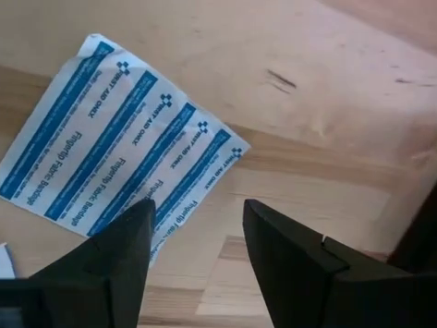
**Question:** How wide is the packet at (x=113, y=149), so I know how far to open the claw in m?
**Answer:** To fit around the packet at (x=113, y=149), the fingers should spread 0.06 metres.

